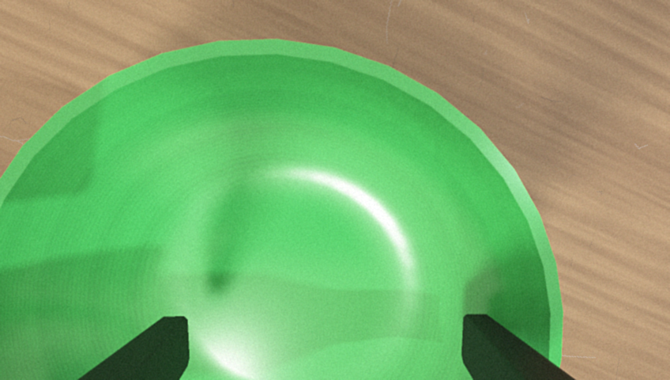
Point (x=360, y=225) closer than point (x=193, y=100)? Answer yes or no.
no
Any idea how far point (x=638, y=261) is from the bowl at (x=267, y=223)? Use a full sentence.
Point (x=638, y=261) and the bowl at (x=267, y=223) are 119 mm apart.
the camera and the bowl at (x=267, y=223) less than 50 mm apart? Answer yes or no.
no
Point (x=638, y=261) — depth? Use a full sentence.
From the lens, point (x=638, y=261) is about 119 mm away.
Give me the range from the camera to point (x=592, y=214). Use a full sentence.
Seen from the camera, point (x=592, y=214) lies at a depth of 116 mm.
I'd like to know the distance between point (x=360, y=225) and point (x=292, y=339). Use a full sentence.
The segment joining point (x=360, y=225) and point (x=292, y=339) has a length of 42 mm.
